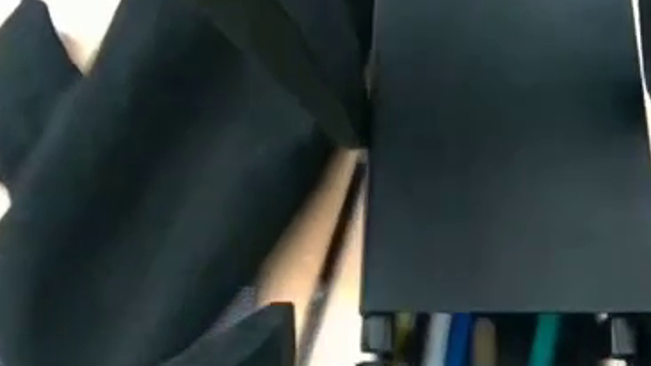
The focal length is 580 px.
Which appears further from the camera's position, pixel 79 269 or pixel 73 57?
pixel 73 57

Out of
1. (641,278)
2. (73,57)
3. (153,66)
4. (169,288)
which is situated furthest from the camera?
(73,57)

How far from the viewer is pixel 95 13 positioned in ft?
0.70

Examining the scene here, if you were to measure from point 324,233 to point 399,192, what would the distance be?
6.3 centimetres

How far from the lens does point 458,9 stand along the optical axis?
0.11 meters

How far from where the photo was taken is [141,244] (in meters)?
0.16

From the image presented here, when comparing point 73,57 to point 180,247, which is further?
point 73,57

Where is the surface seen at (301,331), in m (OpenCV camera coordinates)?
(-0.006, 0.039, 0.149)

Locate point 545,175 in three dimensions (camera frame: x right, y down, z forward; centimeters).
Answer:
(3.7, -0.1, 9.4)

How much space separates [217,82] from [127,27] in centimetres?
2.8

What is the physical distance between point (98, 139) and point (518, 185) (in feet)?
0.38

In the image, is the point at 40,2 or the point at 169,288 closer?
the point at 169,288

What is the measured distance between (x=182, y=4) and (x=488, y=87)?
0.338ft

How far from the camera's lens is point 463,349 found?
100mm

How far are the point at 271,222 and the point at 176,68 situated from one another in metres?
0.05

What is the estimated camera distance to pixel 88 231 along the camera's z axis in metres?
0.16

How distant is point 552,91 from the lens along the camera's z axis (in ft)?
0.33

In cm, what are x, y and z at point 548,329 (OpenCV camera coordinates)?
(4.1, 2.7, 10.0)

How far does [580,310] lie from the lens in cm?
8.4

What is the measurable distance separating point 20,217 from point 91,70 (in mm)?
44

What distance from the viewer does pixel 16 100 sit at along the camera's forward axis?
0.638ft

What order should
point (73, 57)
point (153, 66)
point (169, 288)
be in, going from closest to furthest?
point (169, 288) < point (153, 66) < point (73, 57)

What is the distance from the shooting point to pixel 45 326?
6.00 inches
